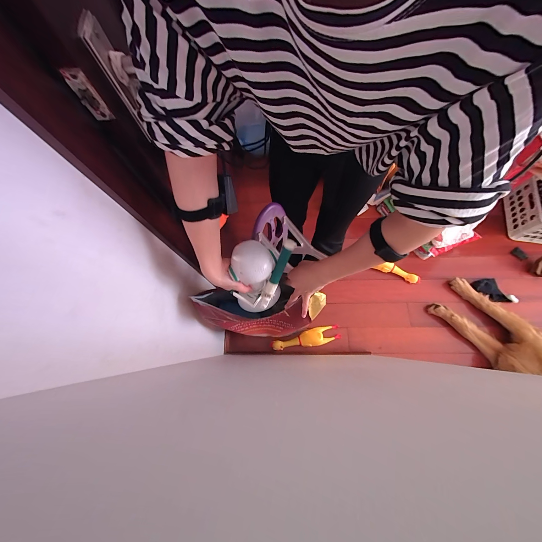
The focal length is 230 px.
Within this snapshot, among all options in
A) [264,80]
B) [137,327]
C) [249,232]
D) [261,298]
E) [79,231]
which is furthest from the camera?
[249,232]

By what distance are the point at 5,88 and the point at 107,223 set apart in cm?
17.1

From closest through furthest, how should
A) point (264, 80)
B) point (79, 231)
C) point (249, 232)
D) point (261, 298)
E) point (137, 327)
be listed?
point (264, 80) < point (79, 231) < point (137, 327) < point (261, 298) < point (249, 232)

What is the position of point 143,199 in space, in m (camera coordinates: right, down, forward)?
(-0.238, -0.132, 0.434)

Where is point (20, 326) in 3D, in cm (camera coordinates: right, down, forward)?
(-25.6, 5.7, 23.9)

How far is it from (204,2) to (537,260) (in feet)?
5.758

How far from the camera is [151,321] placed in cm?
47.5

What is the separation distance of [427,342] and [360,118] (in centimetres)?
125.8

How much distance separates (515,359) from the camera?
3.354 feet

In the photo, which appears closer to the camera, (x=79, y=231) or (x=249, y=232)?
(x=79, y=231)

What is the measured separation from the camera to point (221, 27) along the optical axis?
199mm

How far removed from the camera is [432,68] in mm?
176

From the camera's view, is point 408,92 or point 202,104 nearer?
point 408,92

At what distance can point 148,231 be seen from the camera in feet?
1.518

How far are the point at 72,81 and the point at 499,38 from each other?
0.409m

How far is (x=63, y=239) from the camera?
0.286 m

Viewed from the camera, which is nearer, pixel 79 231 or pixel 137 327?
pixel 79 231

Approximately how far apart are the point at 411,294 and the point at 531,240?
66.8cm

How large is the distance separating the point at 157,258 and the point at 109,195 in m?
0.167

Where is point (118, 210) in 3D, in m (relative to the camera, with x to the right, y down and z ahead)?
(-0.247, -0.098, 0.378)

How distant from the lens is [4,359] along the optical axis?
224 mm

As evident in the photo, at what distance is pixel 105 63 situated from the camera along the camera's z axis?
289 millimetres

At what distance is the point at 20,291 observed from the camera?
0.788 feet
